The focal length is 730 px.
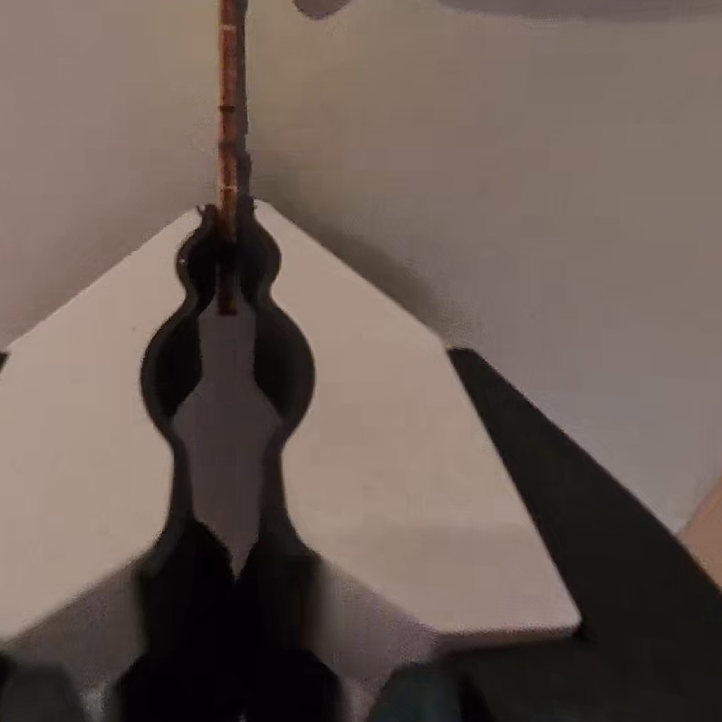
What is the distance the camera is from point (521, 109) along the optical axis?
15.0cm

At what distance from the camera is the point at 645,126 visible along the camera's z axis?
152mm

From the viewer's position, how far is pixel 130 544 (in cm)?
7.0

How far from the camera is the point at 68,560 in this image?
0.223 feet

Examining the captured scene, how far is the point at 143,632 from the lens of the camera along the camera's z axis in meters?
0.071
